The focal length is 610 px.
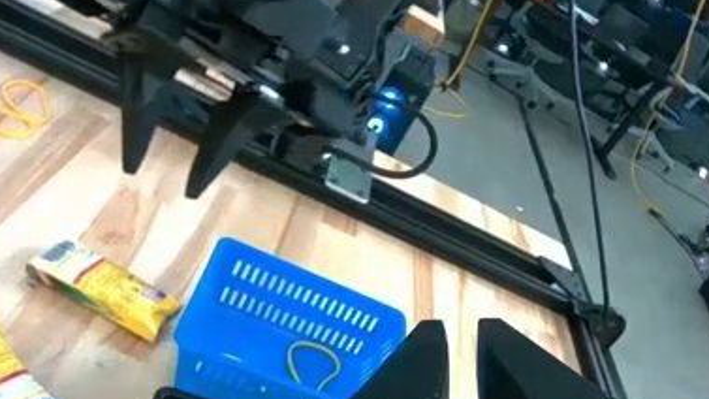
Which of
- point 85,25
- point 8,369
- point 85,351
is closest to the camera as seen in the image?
point 8,369

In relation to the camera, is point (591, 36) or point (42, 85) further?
point (591, 36)

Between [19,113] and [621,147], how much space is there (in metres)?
4.633

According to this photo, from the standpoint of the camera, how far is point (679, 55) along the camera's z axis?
389.8 cm

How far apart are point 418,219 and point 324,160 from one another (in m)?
0.125

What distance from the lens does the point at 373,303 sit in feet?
1.541

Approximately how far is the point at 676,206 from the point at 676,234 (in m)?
0.508

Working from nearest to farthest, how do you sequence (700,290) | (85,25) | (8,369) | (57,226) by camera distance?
1. (8,369)
2. (57,226)
3. (85,25)
4. (700,290)

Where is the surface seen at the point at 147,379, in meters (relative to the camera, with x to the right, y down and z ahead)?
(-0.132, 0.116, 0.398)

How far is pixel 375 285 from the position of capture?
0.588m

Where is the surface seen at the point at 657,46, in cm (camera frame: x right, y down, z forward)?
(201.2, -101.9, 395.1)

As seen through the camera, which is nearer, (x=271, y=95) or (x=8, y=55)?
(x=271, y=95)

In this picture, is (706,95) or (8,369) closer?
(8,369)

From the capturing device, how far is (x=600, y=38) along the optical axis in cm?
392.9

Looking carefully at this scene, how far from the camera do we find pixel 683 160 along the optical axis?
4275 millimetres

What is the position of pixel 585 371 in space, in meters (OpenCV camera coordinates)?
(0.249, 0.185, 0.624)

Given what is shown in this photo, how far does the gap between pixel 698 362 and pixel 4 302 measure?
2938mm

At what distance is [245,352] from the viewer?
17.76 inches

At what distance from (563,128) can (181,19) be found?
4.633 meters

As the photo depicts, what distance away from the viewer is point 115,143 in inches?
22.96

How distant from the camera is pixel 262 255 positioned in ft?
1.493

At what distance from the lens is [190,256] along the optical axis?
50.8 centimetres

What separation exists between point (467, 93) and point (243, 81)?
386.5 centimetres
